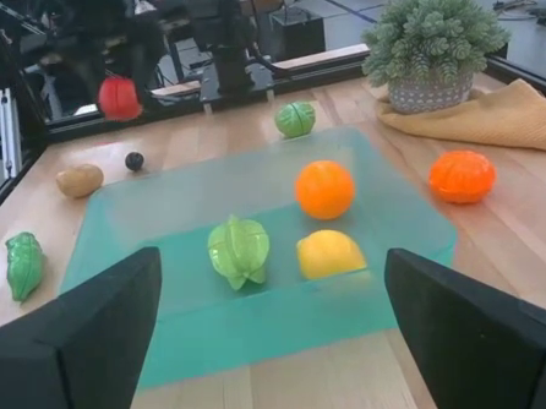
Q1. In a 180-degree rotated copy of this photo, is the gripper to the right of the yellow lemon?
A1. yes

Q2. Were the photo printed and hung upside down on a wall, which of the yellow lemon or the orange at pixel <325, 181> would be seen nearer the ceiling?
A2. the yellow lemon

